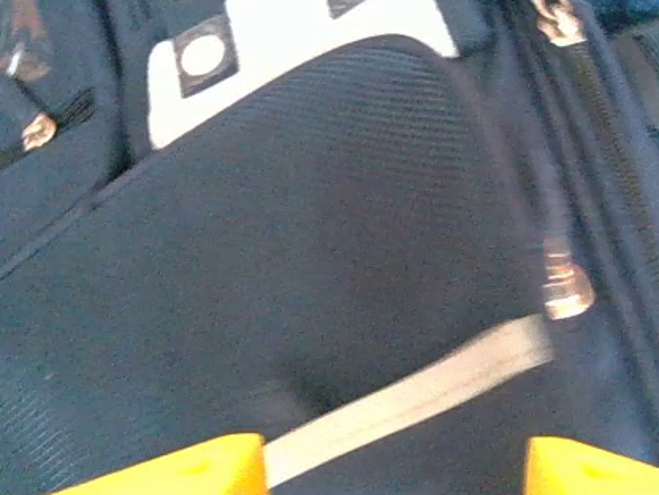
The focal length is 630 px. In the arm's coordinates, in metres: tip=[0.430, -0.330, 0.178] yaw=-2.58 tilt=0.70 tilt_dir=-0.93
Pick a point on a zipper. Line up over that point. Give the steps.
Zipper: pixel (40, 129)
Going straight down, the gripper lands at: (417, 421)
Gap right in the picture: about -0.146 m
Gap up in the picture: about 0.108 m
Picture right, in the arm's axes = (cos(yaw), sin(yaw)) = (cos(-2.58), sin(-2.58)) = (-0.846, -0.533)
Picture up, in the arm's axes = (-sin(yaw), cos(yaw)) = (0.533, -0.846)
Move = gap right * picture right + gap up * picture up = -0.146 * (-0.846, -0.533) + 0.108 * (0.533, -0.846) = (0.181, -0.014) m
Goal = tip + move = (0.430, -0.330) + (0.181, -0.014) = (0.611, -0.344) m
Distance to move = sqrt(0.181^2 + (-0.014)^2) = 0.182 m
Lined up before moving (within 0.02 m)? 0.182 >= 0.02, so no
